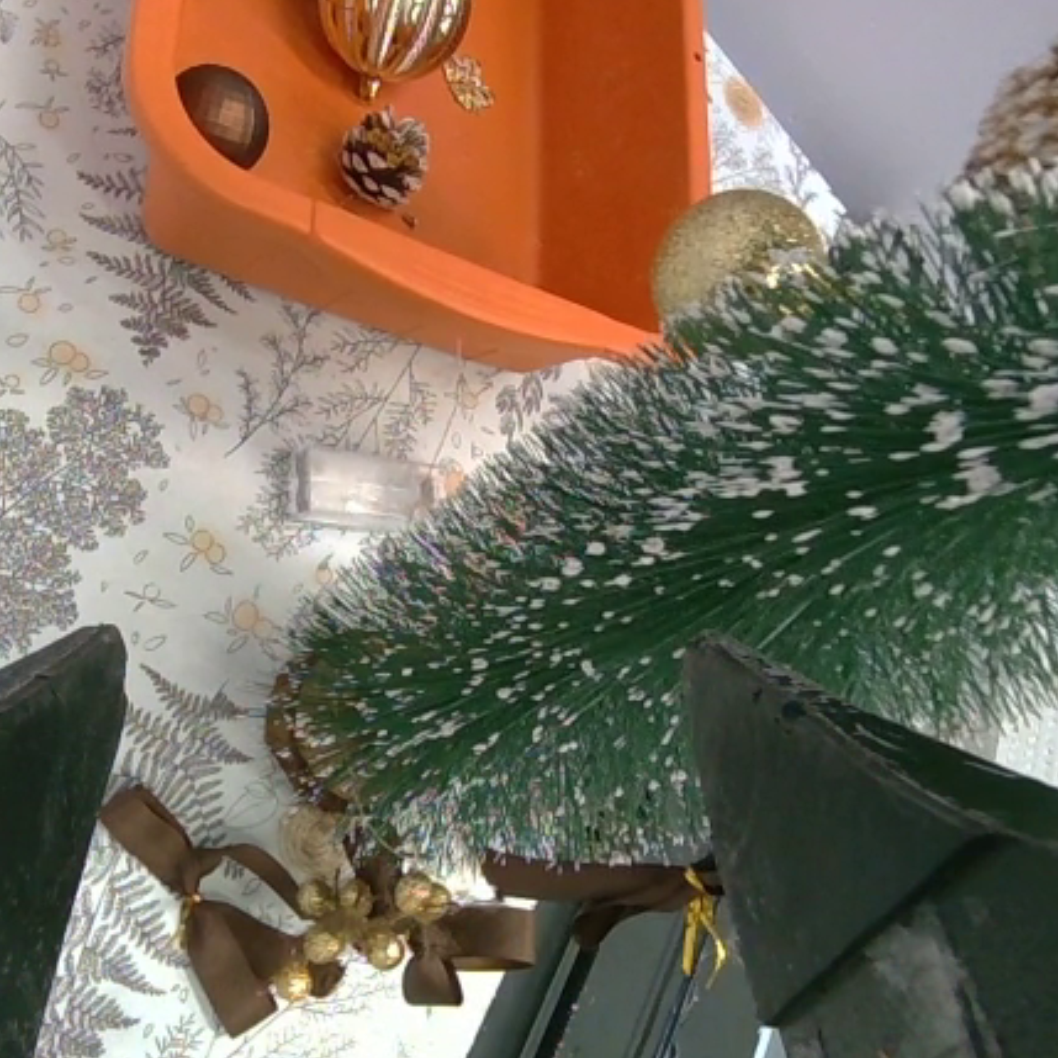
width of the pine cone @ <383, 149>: 0.041 m
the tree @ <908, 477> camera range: 0.135 m
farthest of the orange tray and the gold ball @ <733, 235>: the orange tray
